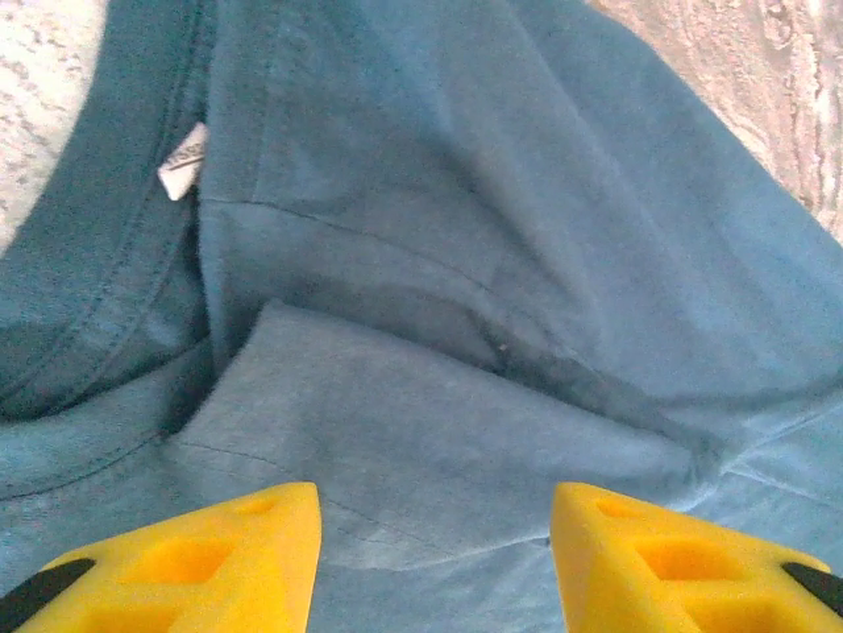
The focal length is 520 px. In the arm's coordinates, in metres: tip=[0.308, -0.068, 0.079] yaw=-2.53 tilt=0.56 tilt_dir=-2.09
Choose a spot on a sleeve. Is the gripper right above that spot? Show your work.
Sleeve: pixel (395, 435)
Spot straight below the gripper: (340, 414)
Offset right in the image ~ 0.016 m
Offset up in the image ~ -0.009 m
Image right, in the arm's axes = (cos(yaw), sin(yaw)) = (cos(-2.53), sin(-2.53)) = (-0.819, -0.574)
Image up, in the arm's axes = (-sin(yaw), cos(yaw)) = (0.574, -0.819)
Move = offset right * image right + offset up * image up = 0.016 * (-0.819, -0.574) + (-0.009) * (0.574, -0.819) = (-0.018, -0.002) m
Goal = tip + move = (0.308, -0.068) + (-0.018, -0.002) = (0.290, -0.070) m
Distance to move = sqrt((-0.018)**2 + (-0.002)**2) = 0.018 m
Lined up (within 0.02 m)? 0.018 < 0.02, so yes
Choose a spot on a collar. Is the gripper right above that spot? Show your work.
Collar: pixel (92, 264)
Spot straight below the gripper: (340, 414)
Offset right in the image ~ -0.051 m
Offset up in the image ~ 0.042 m
Image right, in the arm's axes = (cos(yaw), sin(yaw)) = (cos(-2.53), sin(-2.53)) = (-0.819, -0.574)
Image up, in the arm's axes = (-sin(yaw), cos(yaw)) = (0.574, -0.819)
Move = offset right * image right + offset up * image up = -0.051 * (-0.819, -0.574) + 0.042 * (0.574, -0.819) = (0.066, -0.005) m
Goal = tip + move = (0.308, -0.068) + (0.066, -0.005) = (0.374, -0.073) m
Distance to move = sqrt(0.066**2 + (-0.005)**2) = 0.066 m
Lined up (within 0.02 m)? 0.066 >= 0.02, so no
